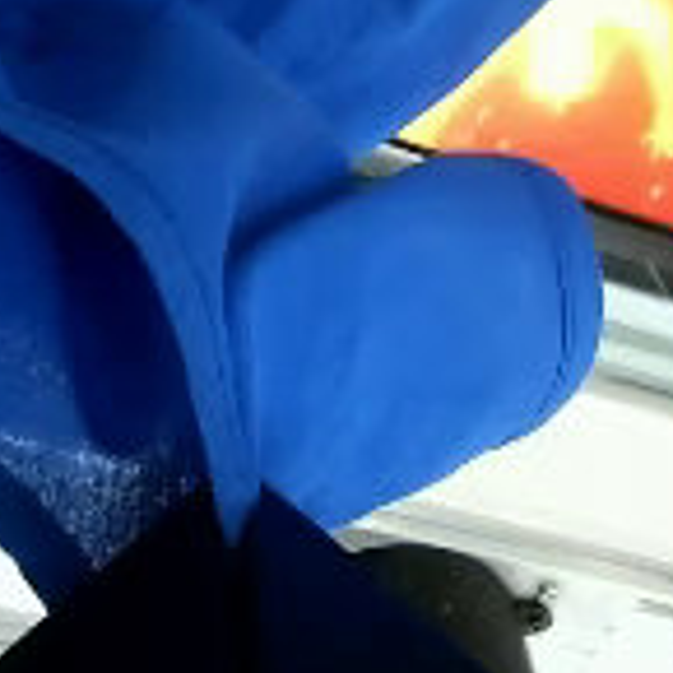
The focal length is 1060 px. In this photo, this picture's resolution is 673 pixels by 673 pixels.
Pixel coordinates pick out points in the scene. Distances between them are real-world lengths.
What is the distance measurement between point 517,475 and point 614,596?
0.087 meters

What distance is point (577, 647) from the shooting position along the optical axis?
0.508 meters

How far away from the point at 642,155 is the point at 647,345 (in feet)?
0.252

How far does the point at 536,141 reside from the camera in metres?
0.372

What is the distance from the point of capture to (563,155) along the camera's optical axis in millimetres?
377

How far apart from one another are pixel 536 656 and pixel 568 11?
0.988 ft

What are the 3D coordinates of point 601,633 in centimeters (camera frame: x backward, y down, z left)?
(-50.3, 13.8, -12.2)

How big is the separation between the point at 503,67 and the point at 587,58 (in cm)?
2.6

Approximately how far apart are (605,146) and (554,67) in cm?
3.5

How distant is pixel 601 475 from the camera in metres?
0.452

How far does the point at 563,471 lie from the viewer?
44.9 cm

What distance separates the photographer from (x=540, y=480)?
1.479 feet

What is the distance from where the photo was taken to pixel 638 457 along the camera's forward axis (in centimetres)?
44.8

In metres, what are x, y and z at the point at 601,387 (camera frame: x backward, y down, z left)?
(-0.426, 0.020, -0.102)

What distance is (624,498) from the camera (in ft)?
1.512

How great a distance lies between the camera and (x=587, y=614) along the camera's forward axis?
49.4cm

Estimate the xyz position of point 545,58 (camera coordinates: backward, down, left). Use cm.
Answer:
(-35.5, -8.9, -6.6)

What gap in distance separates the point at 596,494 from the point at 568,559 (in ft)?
0.114
